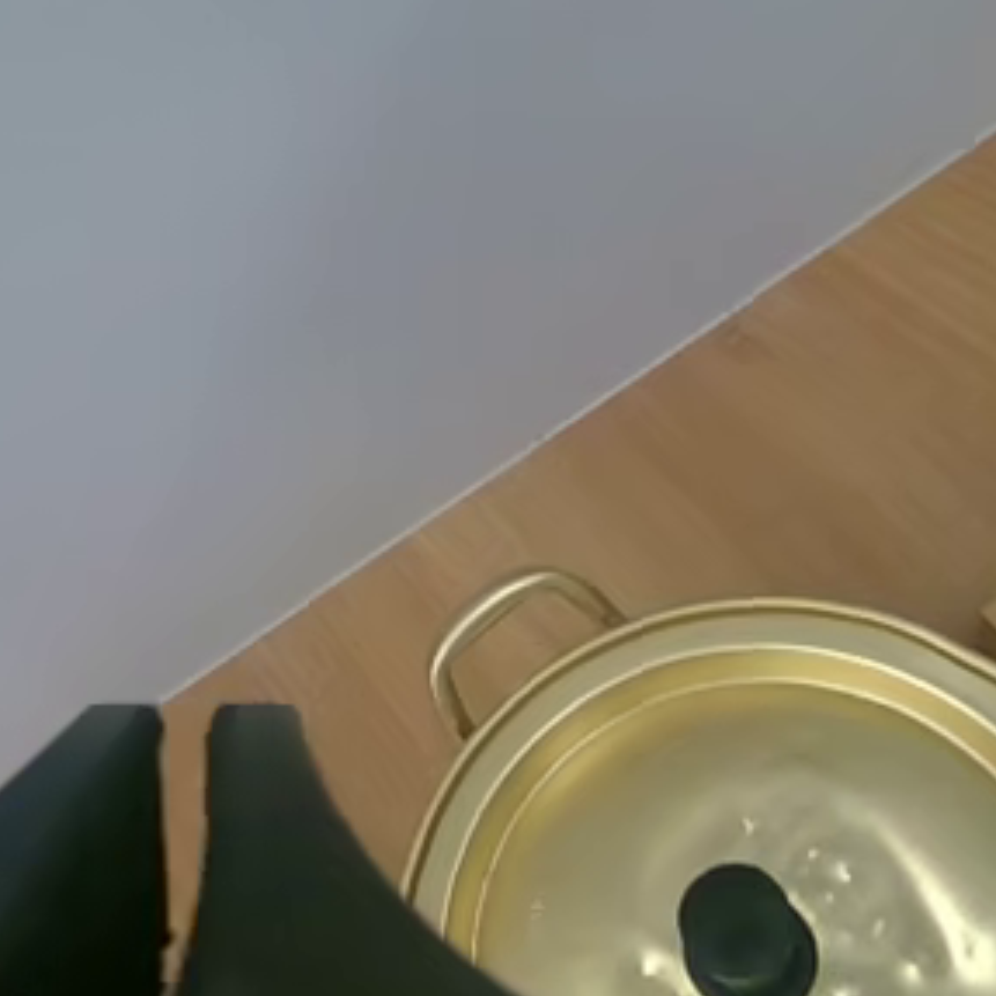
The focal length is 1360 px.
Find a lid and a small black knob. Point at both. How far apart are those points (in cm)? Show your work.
Lid: at (775, 845), depth: about 30.5 cm
Small black knob: at (744, 938), depth: about 27.3 cm
Gap in the image plane: about 1.9 cm
Depth gap = 30.5 - 27.3 = 3.2 cm
Straight-line distance = sqrt(gap in the image plane^2 + depth gap^2) = sqrt(1.9^2 + 3.2^2) = 3.7 cm
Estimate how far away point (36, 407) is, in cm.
37.8
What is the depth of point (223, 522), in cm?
44.3
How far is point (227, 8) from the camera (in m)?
0.326
